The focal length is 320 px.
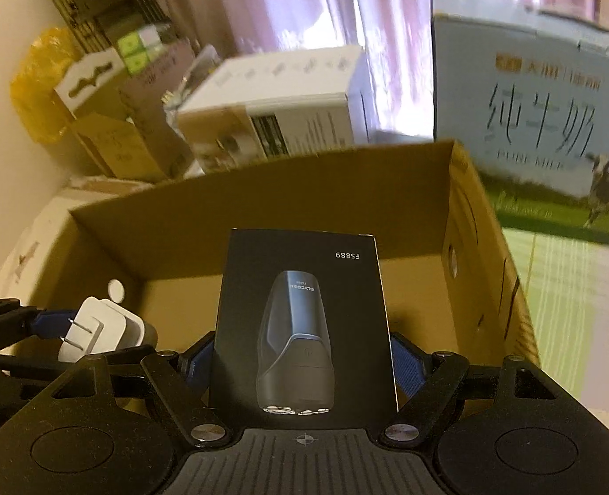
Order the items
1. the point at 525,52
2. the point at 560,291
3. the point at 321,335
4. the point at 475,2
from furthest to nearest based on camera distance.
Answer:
the point at 560,291, the point at 475,2, the point at 525,52, the point at 321,335

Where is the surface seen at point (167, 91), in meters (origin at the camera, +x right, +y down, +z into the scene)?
(-0.430, -0.495, 0.894)

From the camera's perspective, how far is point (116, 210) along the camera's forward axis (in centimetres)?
24.7

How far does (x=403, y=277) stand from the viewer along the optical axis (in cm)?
27.6

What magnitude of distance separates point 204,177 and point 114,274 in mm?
169

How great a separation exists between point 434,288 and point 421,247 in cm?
3.6

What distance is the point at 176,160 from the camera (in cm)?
99.2

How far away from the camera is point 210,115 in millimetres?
285

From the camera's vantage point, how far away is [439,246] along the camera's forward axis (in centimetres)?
26.9

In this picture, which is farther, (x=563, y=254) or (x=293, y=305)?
(x=563, y=254)

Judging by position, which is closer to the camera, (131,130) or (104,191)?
(131,130)

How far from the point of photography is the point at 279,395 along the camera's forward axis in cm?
9.6

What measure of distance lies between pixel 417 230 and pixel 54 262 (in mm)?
306

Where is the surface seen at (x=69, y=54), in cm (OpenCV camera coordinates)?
(-90.5, -75.7, 86.5)

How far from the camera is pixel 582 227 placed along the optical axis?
23.3cm

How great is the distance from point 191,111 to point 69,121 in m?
1.026

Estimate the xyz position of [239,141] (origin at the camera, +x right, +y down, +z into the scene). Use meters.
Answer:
(-0.063, -0.102, 0.305)

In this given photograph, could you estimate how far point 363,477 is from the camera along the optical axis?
1.75 inches

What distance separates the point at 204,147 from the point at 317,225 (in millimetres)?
157

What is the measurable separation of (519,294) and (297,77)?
0.256m

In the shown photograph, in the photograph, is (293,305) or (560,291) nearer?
(293,305)

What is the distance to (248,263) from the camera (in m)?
0.130

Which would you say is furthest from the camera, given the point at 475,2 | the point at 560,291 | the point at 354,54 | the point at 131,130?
the point at 131,130
